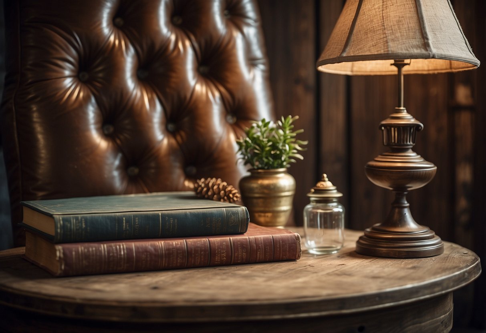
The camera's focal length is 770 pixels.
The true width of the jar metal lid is 4.1 cm.
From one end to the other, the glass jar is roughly 10.3 cm.
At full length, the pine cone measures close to 6.4 cm.
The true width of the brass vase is 7.9 cm.
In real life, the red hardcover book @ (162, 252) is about 30.9 cm long.
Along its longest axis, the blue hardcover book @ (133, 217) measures 25.7 cm.
